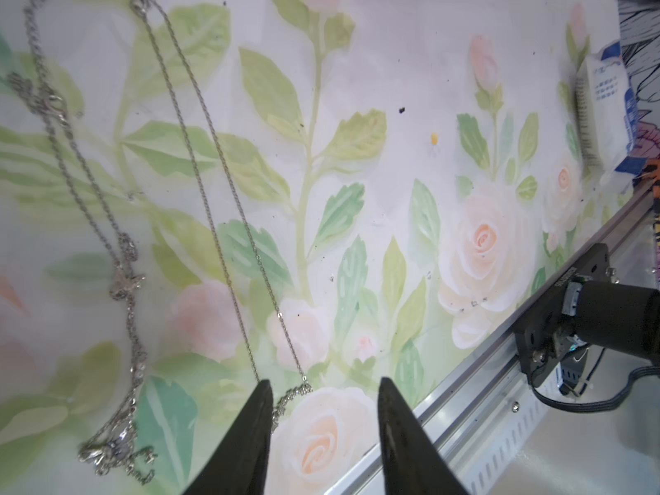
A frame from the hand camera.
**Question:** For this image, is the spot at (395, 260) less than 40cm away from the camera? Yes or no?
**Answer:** Yes.

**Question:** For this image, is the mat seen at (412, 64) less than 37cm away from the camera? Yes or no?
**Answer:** Yes.

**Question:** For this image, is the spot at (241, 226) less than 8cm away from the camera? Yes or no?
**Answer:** No.

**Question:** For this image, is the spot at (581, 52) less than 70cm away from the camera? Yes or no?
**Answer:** Yes.

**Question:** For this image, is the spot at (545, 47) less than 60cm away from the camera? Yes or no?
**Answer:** Yes.

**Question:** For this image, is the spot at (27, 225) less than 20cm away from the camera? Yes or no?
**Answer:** Yes.

